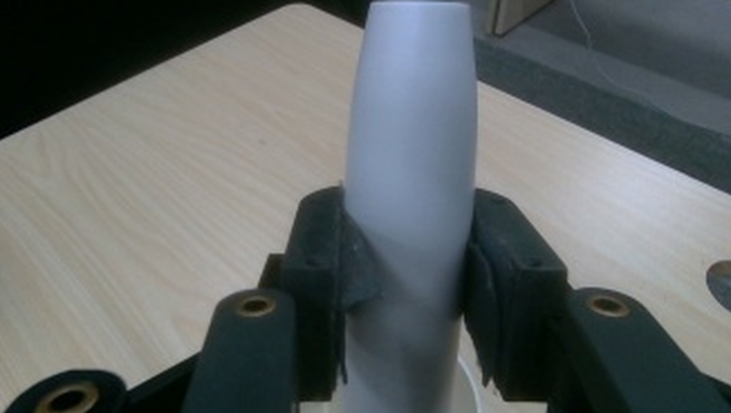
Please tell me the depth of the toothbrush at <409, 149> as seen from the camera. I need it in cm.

7.7

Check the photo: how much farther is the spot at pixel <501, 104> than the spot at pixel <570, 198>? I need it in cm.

7.5

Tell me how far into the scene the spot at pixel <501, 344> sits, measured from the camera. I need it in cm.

7.3

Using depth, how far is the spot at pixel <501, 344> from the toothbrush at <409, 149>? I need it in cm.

3.2

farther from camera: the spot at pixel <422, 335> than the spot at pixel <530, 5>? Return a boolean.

false

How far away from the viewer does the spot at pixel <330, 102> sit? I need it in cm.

45.9

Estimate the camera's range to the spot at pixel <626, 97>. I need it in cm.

137.2

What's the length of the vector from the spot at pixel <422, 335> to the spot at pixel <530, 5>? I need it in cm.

174.4

